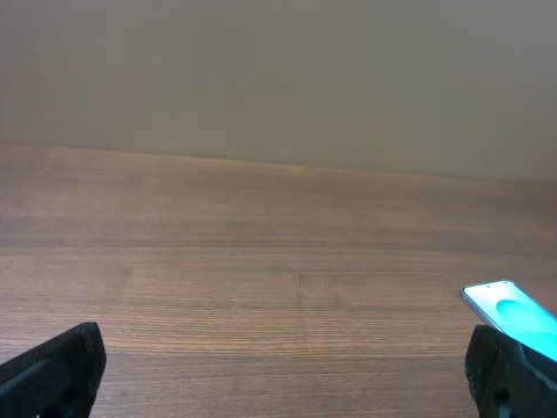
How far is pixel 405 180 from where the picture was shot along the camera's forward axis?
0.63 meters

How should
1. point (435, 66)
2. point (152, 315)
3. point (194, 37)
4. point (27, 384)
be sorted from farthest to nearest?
point (435, 66) > point (194, 37) > point (152, 315) > point (27, 384)

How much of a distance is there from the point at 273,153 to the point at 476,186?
357 millimetres

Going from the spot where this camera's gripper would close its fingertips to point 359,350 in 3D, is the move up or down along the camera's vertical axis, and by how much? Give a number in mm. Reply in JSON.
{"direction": "down", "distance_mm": 84}

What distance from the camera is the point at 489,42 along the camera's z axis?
1.815 ft

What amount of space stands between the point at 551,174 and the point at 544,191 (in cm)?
4.9

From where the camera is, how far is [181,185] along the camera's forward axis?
53.0 centimetres

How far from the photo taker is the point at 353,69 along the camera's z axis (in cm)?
56.4

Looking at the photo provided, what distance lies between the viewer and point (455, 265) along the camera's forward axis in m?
0.43

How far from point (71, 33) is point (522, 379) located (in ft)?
2.03

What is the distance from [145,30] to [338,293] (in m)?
0.44

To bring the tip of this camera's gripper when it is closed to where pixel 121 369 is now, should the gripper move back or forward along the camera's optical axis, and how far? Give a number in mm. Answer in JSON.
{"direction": "forward", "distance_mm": 182}

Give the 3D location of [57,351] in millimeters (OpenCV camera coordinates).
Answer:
(-45, 29, 77)

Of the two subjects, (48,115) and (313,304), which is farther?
(48,115)

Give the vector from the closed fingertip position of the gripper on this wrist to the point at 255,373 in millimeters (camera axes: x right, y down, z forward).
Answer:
(-19, 91, 190)

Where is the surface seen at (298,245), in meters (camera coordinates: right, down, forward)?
(0.024, 0.042, 0.434)

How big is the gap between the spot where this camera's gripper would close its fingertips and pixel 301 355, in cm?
22.5

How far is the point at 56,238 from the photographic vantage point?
39.9cm

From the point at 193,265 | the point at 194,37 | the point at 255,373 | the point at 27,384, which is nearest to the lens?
the point at 27,384

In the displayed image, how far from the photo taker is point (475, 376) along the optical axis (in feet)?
0.30

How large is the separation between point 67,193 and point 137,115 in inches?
6.61

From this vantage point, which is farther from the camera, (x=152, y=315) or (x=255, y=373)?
(x=152, y=315)

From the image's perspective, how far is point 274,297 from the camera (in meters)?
0.36

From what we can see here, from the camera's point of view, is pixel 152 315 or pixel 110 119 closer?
pixel 152 315

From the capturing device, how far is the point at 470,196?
0.60 metres

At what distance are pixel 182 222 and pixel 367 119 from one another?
1.122ft

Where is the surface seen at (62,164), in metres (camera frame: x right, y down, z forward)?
(-0.309, -0.064, 0.546)
